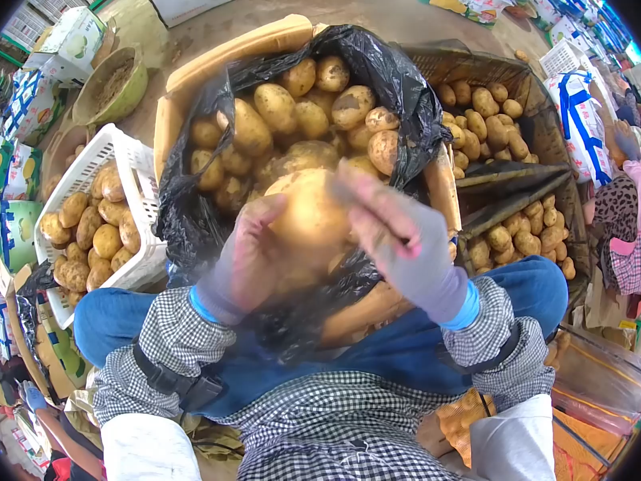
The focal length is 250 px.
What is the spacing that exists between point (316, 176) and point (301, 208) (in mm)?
31

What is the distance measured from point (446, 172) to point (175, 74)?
1.652 feet

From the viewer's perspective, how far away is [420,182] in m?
0.364

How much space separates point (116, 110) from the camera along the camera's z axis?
1.887 ft

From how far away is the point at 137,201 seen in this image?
0.396 m

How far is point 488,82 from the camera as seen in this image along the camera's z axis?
61.9 centimetres

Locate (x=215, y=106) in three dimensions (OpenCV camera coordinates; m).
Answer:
(-0.171, -0.221, 0.337)

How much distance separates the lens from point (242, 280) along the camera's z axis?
209 millimetres

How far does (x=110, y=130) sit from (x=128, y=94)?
387 millimetres

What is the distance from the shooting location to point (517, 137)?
539 millimetres

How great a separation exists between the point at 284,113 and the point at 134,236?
44.5 centimetres

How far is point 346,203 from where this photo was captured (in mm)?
198

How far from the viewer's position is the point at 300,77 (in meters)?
0.356

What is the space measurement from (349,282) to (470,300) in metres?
0.151

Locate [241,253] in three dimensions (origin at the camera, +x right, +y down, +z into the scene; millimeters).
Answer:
(-66, 11, 199)

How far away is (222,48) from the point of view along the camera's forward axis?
310 millimetres

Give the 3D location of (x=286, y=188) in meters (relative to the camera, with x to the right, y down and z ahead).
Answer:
(-0.030, -0.046, 0.213)

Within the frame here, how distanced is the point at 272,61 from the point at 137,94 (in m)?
0.720
